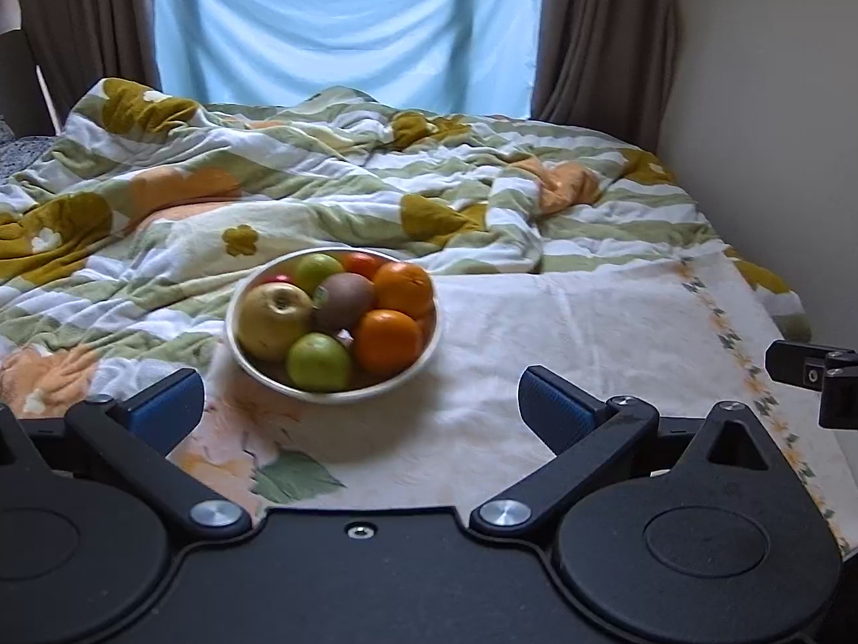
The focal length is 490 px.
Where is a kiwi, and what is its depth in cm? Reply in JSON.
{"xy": [344, 302], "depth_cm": 40.3}
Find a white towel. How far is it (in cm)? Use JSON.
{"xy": [591, 347], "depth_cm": 44.0}
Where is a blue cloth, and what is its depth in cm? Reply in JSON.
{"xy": [348, 4], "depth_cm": 142.1}
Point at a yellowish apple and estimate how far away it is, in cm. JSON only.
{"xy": [273, 319], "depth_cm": 39.3}
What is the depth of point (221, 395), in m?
0.40
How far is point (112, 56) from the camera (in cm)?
130.3
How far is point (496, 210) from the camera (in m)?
0.88
